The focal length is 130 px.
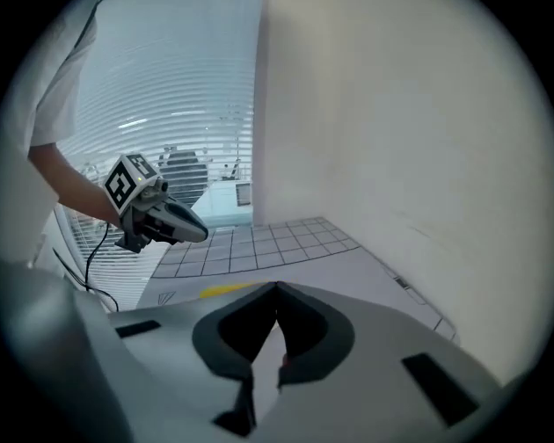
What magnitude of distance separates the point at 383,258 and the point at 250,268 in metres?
0.36

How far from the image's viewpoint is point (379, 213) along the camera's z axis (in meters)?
0.31

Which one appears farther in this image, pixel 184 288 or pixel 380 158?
pixel 380 158

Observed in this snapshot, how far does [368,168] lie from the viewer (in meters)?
0.33

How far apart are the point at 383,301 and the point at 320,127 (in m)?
0.56

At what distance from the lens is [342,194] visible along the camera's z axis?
1.471 ft

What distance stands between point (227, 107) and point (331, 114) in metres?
0.39

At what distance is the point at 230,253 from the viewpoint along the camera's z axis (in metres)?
0.35

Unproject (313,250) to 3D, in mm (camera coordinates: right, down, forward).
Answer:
(105, 83, 371)

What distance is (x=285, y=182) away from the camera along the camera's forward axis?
467 mm

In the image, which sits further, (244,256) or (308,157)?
(308,157)

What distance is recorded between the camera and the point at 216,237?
1.359 feet

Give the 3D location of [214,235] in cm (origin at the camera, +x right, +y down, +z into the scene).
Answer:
(-21.5, 4.7, 42.8)

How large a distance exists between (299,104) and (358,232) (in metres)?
0.48

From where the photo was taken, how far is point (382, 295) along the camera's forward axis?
8.47 inches

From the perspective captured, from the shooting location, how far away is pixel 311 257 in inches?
13.39

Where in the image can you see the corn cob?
(227, 291)

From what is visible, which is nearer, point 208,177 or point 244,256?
point 244,256
